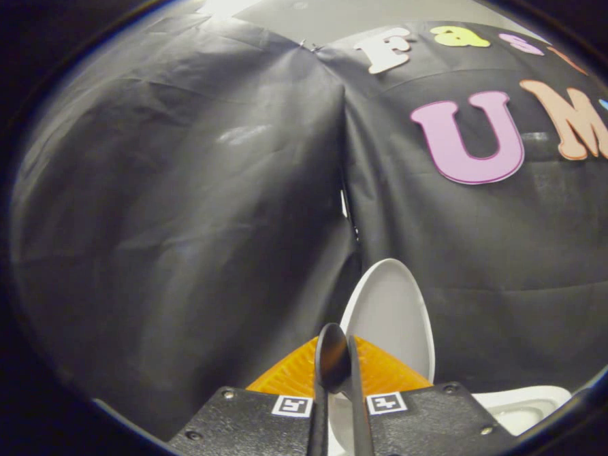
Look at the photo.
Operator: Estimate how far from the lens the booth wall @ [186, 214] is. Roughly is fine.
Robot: 32 centimetres.
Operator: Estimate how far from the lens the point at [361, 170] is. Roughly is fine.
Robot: 53 centimetres.
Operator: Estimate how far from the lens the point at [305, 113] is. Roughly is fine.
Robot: 52 centimetres.
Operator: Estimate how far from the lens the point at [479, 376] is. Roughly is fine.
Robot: 25 centimetres.
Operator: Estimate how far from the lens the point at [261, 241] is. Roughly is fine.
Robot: 36 centimetres.
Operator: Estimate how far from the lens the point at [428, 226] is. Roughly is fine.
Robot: 40 centimetres.
